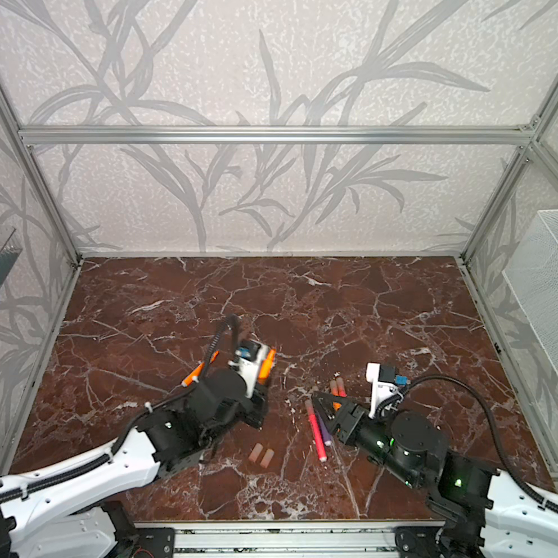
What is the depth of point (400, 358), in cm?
102.1
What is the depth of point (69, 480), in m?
0.469
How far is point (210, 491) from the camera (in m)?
0.825
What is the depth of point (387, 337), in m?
1.056
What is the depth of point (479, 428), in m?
0.906
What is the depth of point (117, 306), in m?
1.124
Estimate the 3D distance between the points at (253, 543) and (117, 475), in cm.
38.9
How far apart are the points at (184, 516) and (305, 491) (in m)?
0.240
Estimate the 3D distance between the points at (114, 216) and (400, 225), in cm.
82.5
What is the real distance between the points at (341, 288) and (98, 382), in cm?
68.2
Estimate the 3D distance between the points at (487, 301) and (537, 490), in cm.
76.2
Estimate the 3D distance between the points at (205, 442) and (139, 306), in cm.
58.7
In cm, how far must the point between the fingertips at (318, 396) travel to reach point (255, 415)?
12.8
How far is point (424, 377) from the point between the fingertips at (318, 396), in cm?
18.4
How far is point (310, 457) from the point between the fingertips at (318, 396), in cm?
19.7
